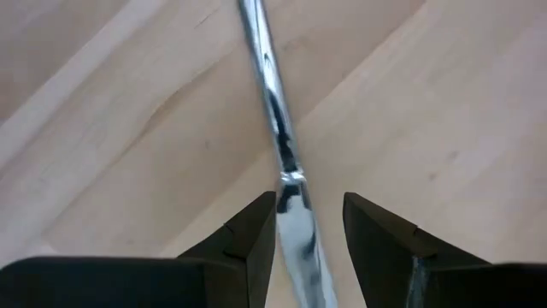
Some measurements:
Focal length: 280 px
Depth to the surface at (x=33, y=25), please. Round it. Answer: ~5 inches
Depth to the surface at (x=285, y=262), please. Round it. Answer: ~6 inches
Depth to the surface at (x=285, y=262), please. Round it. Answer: ~6 inches
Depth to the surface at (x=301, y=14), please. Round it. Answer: ~5 inches
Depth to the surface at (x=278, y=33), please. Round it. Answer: ~5 inches
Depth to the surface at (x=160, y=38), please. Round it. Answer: ~5 inches
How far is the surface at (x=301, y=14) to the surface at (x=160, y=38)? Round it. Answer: ~3 inches
